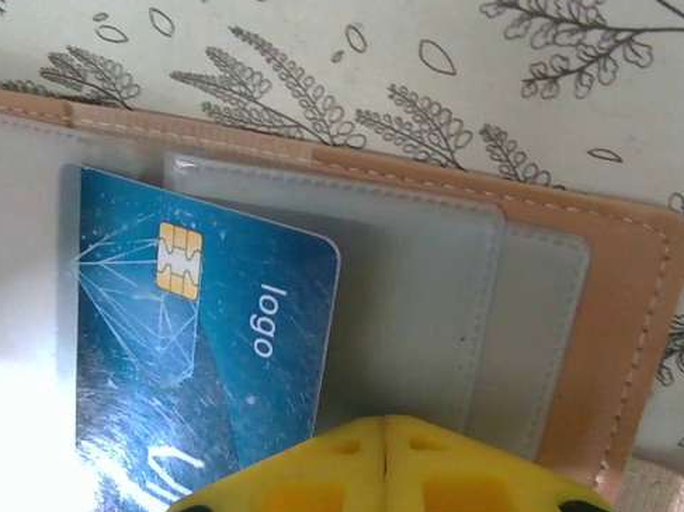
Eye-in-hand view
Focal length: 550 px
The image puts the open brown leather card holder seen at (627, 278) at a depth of 8.1 centimetres.
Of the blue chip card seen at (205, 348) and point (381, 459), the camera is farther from the blue chip card seen at (205, 348).
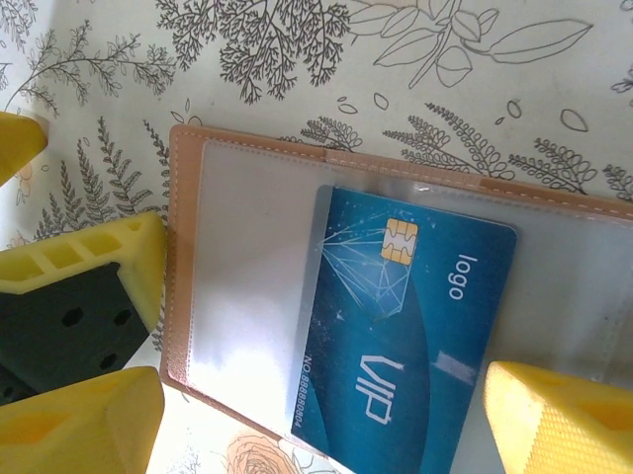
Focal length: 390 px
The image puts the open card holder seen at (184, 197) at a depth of 14.7 centimetres.
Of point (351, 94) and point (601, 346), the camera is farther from point (351, 94).
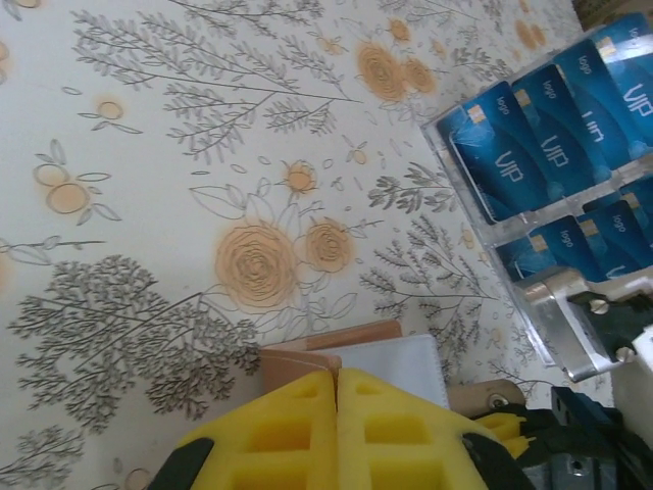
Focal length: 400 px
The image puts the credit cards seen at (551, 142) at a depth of 26.7 centimetres.
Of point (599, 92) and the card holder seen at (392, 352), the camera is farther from point (599, 92).
